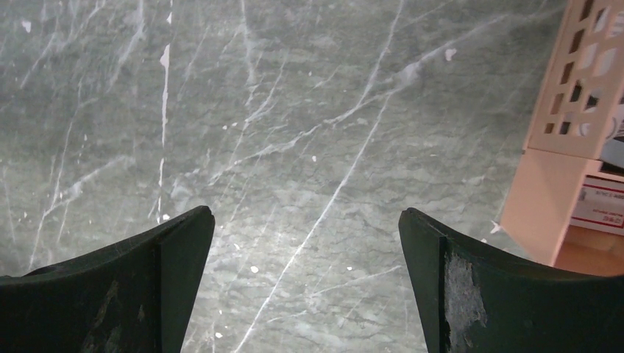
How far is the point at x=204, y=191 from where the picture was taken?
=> 32.5 cm
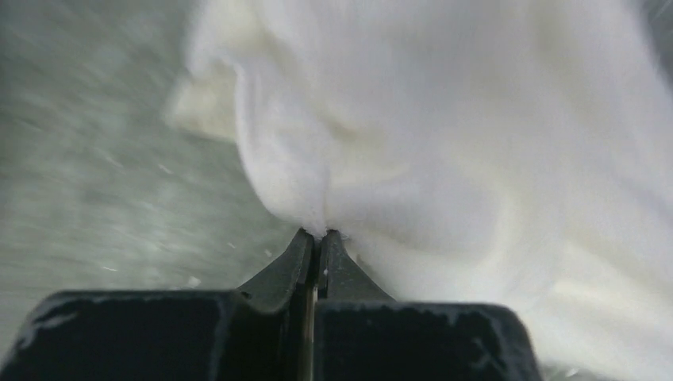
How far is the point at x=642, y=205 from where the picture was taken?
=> 22.1 cm
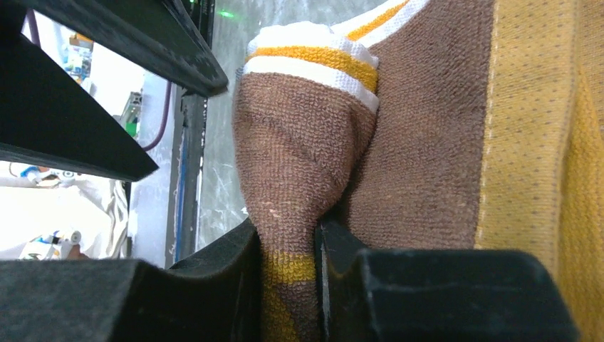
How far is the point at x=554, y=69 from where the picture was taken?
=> 7.2 cm
